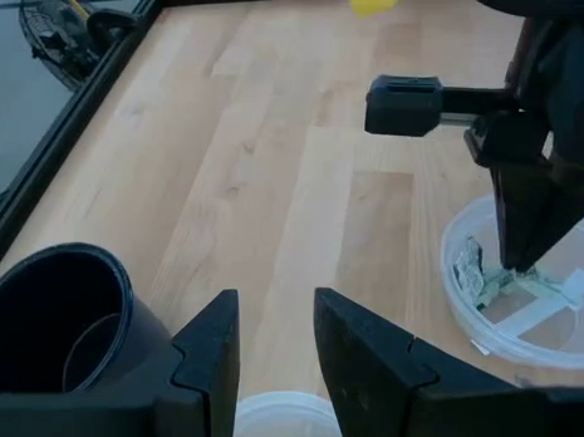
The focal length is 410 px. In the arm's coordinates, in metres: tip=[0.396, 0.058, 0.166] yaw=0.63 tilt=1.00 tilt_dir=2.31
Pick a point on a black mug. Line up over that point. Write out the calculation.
Black mug: pixel (63, 332)
Spot straight below the gripper: (301, 412)
Error right in the picture ≈ -0.165 m
Error up in the picture ≈ 0.066 m
Picture right, in the arm's axes = (cos(yaw), sin(yaw)) = (cos(0.63), sin(0.63)) = (0.808, 0.589)
Picture up, in the arm's axes = (-sin(yaw), cos(yaw)) = (-0.589, 0.808)
Move = error right × picture right + error up × picture up = -0.165 × (0.808, 0.589) + 0.066 × (-0.589, 0.808) = (-0.172, -0.044) m
Goal = tip + move = (0.396, 0.058) + (-0.172, -0.044) = (0.224, 0.014) m
Length of the move = √((-0.172)² + (-0.044)²) = 0.178 m
Lined up before the move (within 0.02 m)? 0.178 ≥ 0.02, so no
